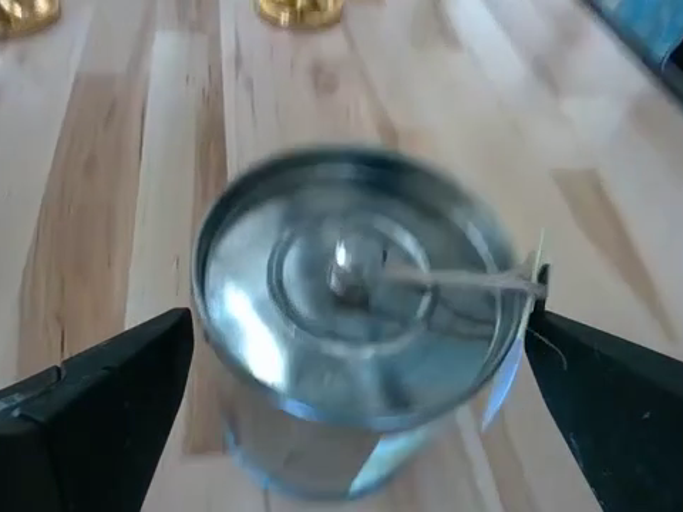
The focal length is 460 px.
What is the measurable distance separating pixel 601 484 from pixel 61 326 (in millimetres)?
186

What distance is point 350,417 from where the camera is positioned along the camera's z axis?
8.8cm

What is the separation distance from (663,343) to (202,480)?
0.206m

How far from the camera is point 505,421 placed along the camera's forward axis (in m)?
0.182

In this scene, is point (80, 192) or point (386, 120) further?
point (386, 120)

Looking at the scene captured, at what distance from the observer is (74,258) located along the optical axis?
19.9 cm

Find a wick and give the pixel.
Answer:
[467,280]

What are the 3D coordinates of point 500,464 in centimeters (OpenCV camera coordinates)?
(5.8, 7.7, 17.1)

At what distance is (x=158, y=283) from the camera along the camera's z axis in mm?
197

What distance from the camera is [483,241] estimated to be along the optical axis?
0.360 ft

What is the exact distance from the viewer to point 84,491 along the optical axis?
6.6 cm

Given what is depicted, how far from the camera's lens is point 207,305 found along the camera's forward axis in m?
0.095

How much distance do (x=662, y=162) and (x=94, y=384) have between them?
1.107 ft

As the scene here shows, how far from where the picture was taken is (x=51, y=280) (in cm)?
19.0

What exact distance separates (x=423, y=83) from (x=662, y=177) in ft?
0.518

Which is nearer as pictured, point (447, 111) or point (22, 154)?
point (22, 154)

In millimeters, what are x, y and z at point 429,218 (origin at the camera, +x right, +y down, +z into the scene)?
(21, -9, 113)

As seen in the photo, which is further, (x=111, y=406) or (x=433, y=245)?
(x=433, y=245)
